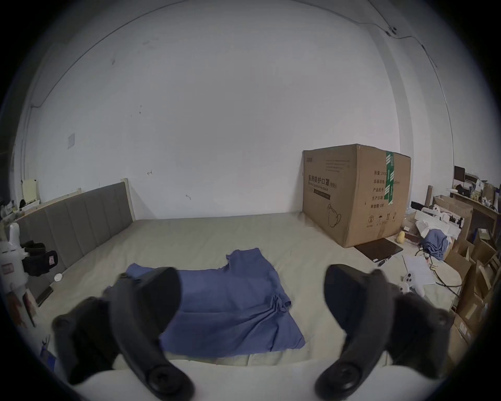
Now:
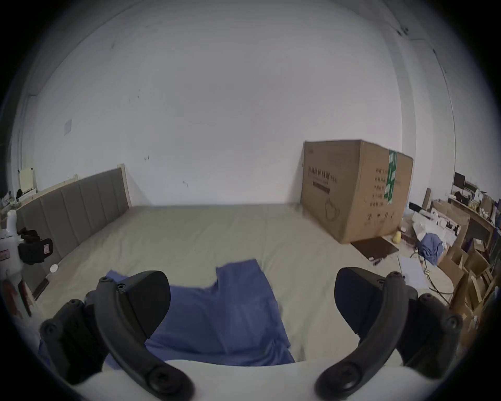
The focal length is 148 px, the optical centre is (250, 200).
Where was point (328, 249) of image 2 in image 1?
[332, 254]
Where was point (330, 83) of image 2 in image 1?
[325, 91]
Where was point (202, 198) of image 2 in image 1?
[206, 211]
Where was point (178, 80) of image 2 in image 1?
[178, 96]
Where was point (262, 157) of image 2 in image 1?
[263, 168]
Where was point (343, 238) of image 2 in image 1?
[346, 242]
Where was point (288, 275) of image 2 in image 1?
[293, 281]
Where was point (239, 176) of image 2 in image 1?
[241, 188]
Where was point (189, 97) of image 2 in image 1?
[189, 112]
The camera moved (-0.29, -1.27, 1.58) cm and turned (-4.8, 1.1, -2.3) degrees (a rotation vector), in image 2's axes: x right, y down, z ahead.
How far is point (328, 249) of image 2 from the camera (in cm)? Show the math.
Same point in image 1: (332, 254)
Lens distortion: too large to triangulate
Depth ≈ 59.1 cm
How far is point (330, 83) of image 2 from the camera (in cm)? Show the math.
Same point in image 1: (325, 91)
Lens distortion: too large to triangulate
Depth ≈ 85.2 cm
